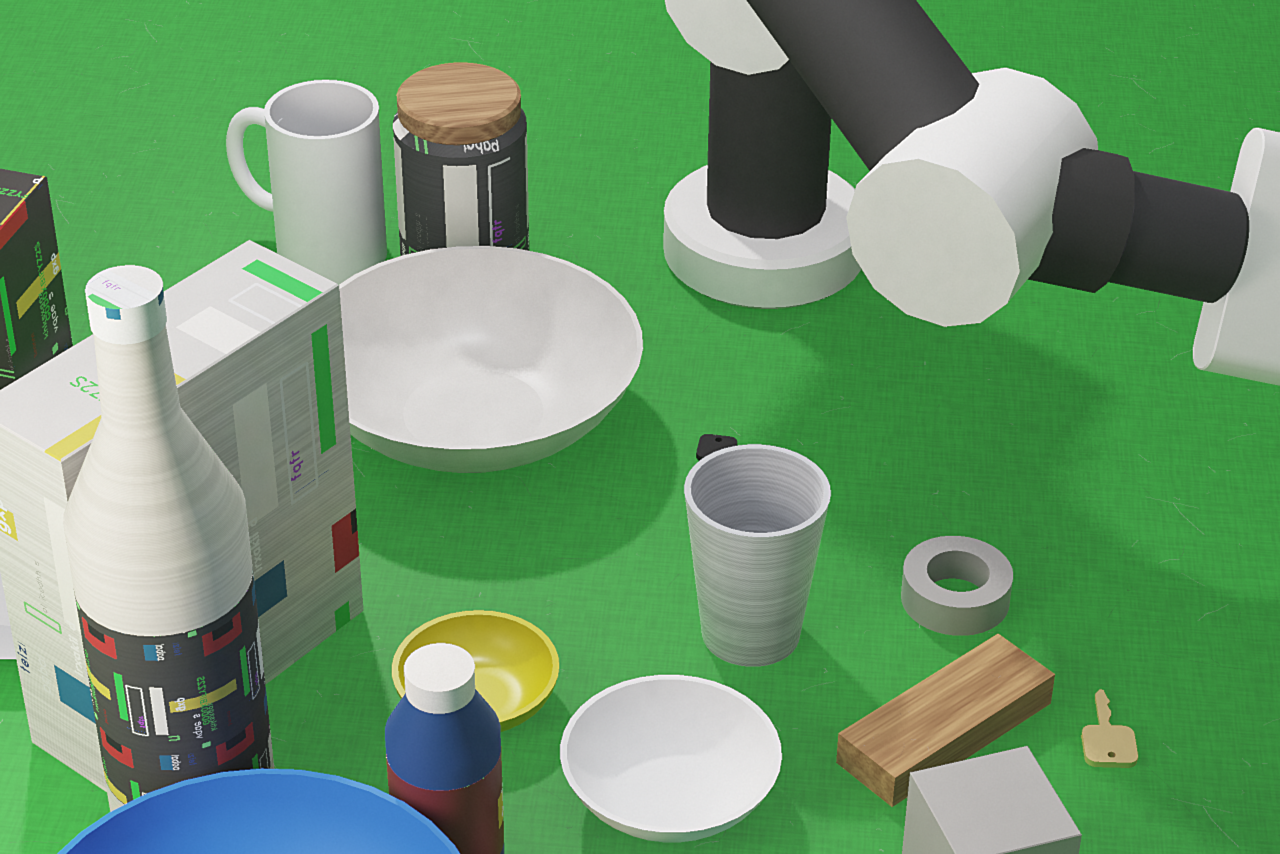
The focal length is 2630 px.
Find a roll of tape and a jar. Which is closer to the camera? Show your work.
Roll of tape: at (952, 604), depth ≈ 131.7 cm
Jar: at (461, 159), depth ≈ 149.4 cm
Comparison: 131.7 < 149.4
Closer to the camera: roll of tape
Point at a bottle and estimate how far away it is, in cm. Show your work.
Position in the image: (448, 750)
Edge pixels: (440, 644), (446, 836)
Size in the image = sqrt((446 - 440)^2 + (836 - 644)^2) = 192 px
Real size ≈ 8.7 cm
Distance = focal length * real size / size in the image = 2630 * 8.7 / 192 = 119.2 cm
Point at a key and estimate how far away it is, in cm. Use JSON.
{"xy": [1108, 740], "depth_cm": 126.4}
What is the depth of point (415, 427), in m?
1.451
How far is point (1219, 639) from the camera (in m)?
1.326
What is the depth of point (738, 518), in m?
1.315
